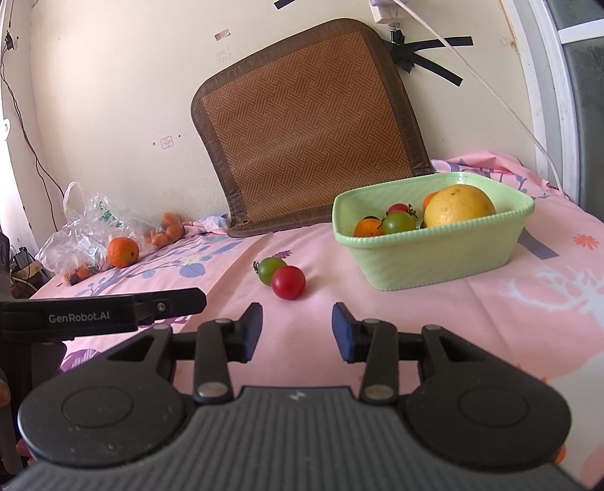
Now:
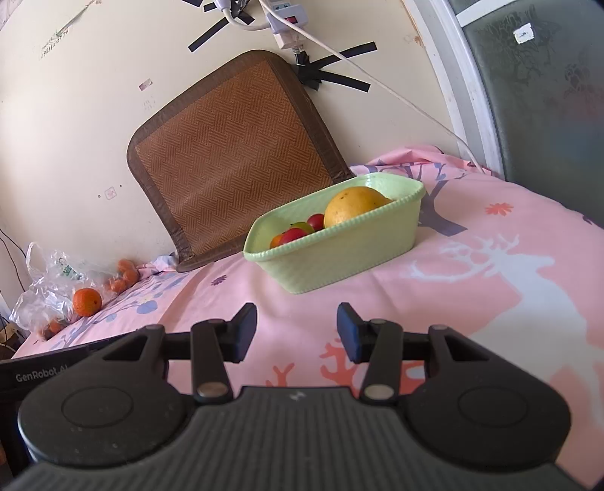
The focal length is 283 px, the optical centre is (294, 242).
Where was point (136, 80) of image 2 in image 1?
[212, 29]
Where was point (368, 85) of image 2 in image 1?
[460, 79]
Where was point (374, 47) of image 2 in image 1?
[470, 42]
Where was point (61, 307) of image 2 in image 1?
[94, 253]
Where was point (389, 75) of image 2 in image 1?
[482, 74]
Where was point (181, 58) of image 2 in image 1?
[265, 14]
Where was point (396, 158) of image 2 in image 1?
[478, 161]
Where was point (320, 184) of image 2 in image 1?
[397, 172]
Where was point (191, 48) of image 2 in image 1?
[278, 5]
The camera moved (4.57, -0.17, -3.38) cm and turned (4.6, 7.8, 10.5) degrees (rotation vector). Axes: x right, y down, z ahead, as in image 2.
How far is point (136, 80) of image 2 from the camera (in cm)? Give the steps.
Match in image 1: (212, 29)
Lens distortion: too large to triangulate
Estimated depth: about 46.1 cm
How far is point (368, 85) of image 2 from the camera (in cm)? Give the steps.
Match in image 1: (460, 79)
Lens distortion: too large to triangulate
Estimated depth: about 46.2 cm
